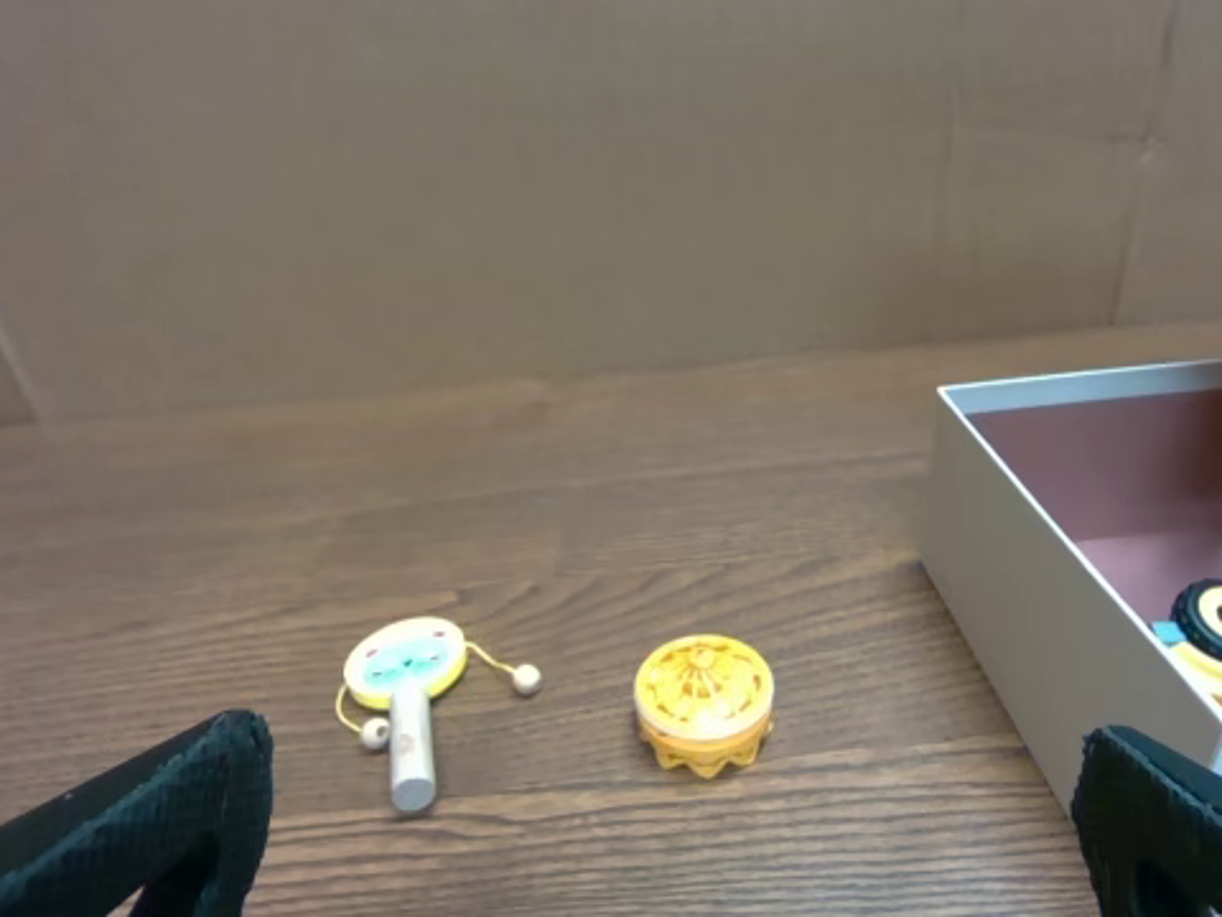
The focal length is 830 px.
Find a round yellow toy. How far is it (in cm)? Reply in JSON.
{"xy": [703, 689], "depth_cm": 30.4}
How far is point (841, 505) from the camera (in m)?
0.445
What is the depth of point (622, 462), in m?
0.499
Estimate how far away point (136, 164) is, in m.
0.527
